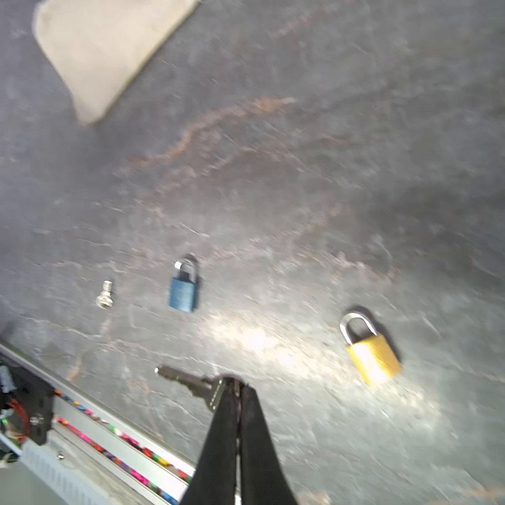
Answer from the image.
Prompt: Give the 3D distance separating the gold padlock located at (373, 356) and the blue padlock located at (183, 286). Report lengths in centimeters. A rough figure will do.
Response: 15 centimeters

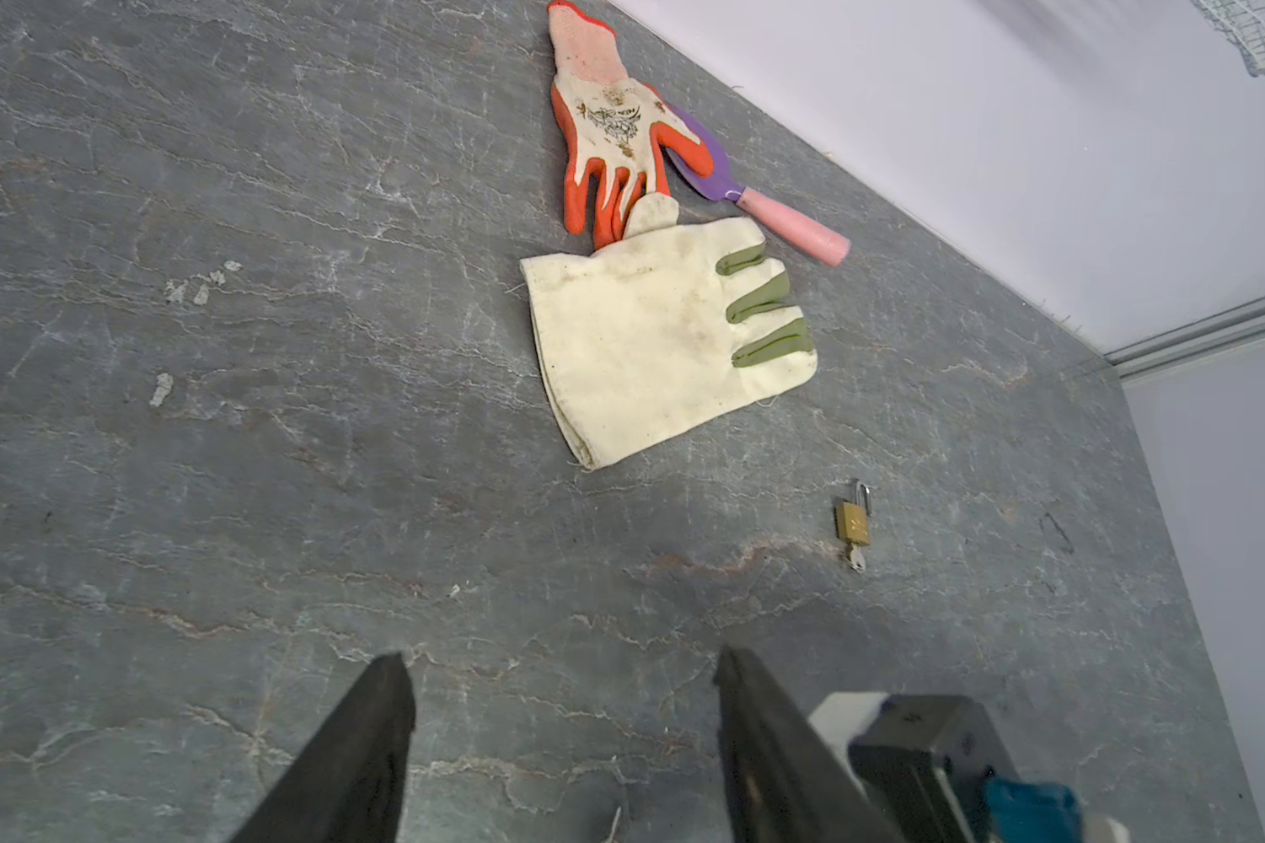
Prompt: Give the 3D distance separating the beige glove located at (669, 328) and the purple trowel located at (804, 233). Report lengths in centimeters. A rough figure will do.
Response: 18 centimeters

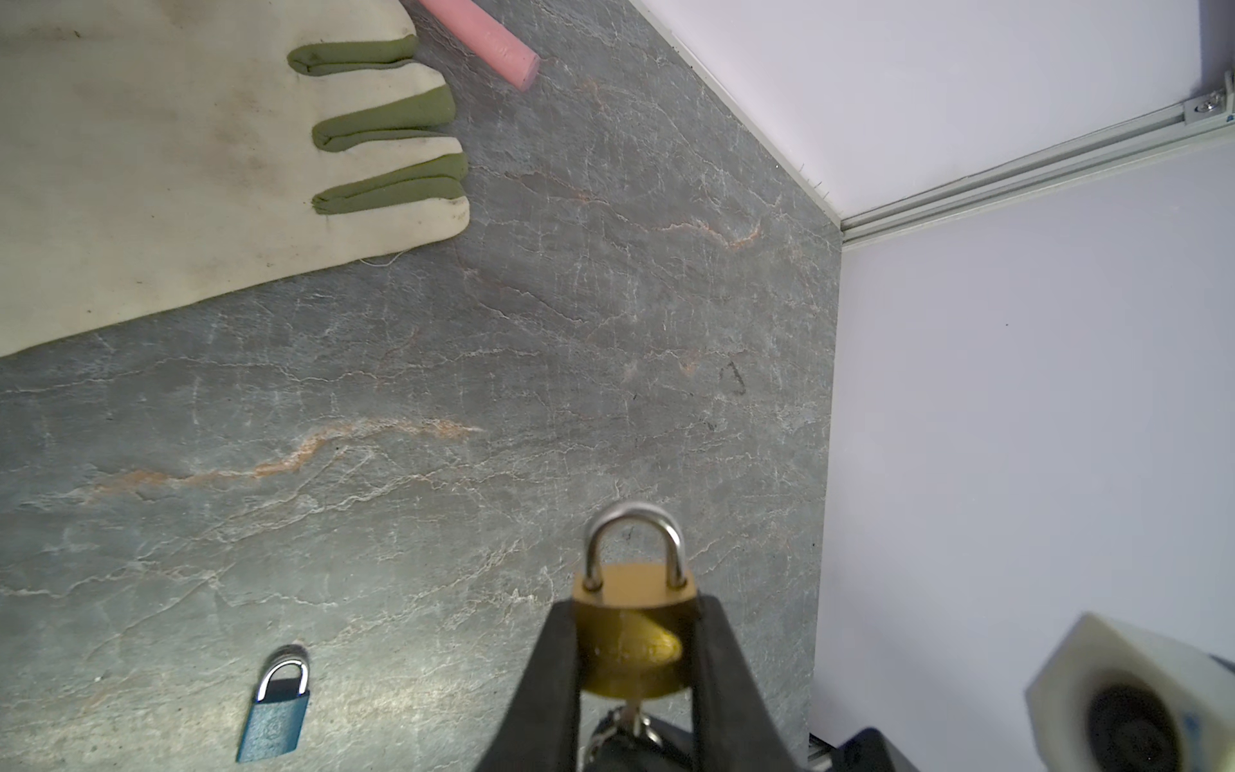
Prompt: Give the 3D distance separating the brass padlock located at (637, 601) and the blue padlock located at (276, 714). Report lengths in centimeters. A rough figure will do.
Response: 25 centimeters

